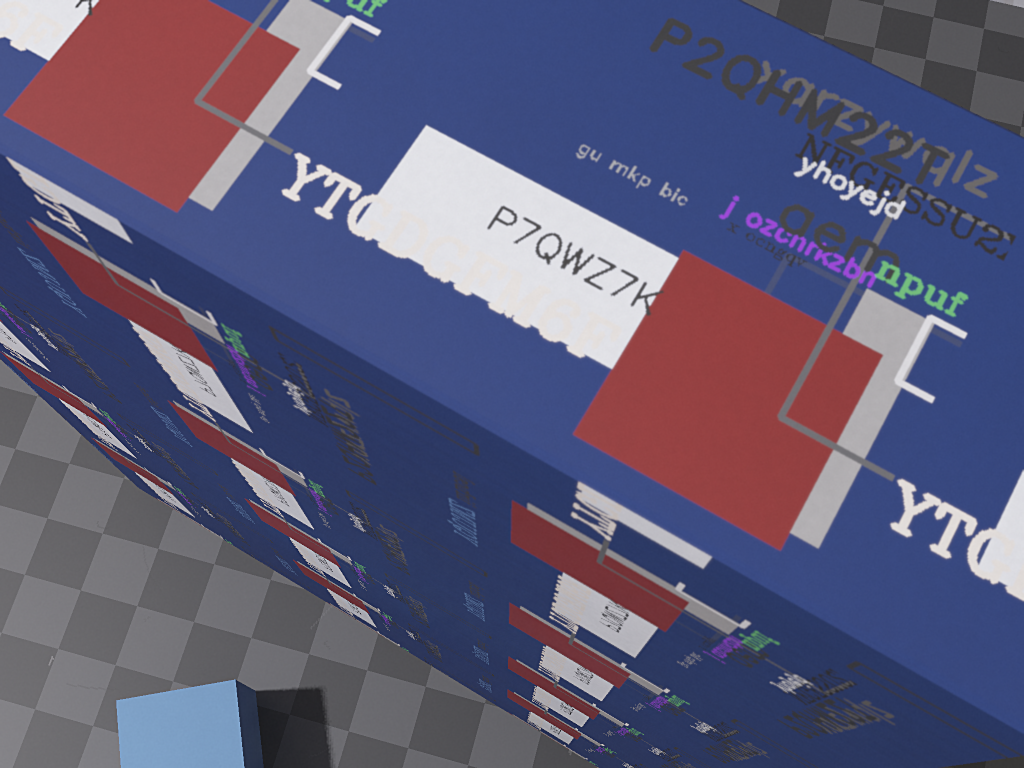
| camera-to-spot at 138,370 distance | 19.7 cm |
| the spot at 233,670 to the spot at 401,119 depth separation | 26.0 cm |
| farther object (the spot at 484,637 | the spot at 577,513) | The spot at 484,637 |
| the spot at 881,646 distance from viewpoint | 11.0 cm |
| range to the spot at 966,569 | 11.1 cm |
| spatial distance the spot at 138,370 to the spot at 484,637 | 9.3 cm |
